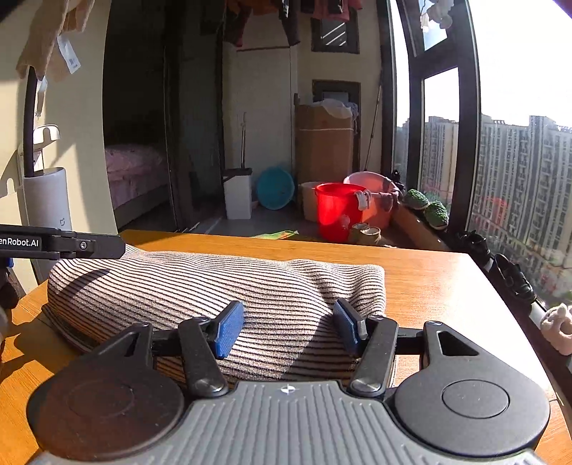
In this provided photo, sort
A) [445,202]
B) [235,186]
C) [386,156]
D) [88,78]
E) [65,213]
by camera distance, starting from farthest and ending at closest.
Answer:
1. [386,156]
2. [235,186]
3. [445,202]
4. [88,78]
5. [65,213]

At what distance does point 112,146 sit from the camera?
4.829 feet

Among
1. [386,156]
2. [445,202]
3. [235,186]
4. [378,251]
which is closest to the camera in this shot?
[378,251]

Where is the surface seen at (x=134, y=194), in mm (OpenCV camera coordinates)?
(-1245, -414, 1896)

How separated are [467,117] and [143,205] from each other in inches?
93.54

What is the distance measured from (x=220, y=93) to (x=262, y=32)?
0.733 meters

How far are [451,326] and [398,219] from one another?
5.514 ft

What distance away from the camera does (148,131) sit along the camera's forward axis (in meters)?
1.741

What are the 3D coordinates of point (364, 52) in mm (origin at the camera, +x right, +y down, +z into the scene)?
(714, -1797, 1952)

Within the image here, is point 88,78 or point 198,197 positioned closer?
point 88,78

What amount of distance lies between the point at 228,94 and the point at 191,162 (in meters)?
0.914

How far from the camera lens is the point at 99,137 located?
73.9 centimetres

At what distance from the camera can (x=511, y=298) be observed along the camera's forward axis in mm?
624

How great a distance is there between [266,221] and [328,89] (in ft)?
4.467

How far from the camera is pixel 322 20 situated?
1.852m

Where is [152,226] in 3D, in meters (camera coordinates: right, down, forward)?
(-1.056, -0.140, 1.903)

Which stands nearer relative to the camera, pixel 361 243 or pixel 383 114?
pixel 361 243

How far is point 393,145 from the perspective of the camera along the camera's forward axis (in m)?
2.189

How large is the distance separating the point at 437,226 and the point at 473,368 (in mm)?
1393

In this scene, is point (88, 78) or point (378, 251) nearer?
point (378, 251)

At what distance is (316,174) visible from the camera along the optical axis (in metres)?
2.168

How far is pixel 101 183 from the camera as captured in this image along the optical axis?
791 mm

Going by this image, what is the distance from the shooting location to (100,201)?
79.6 cm
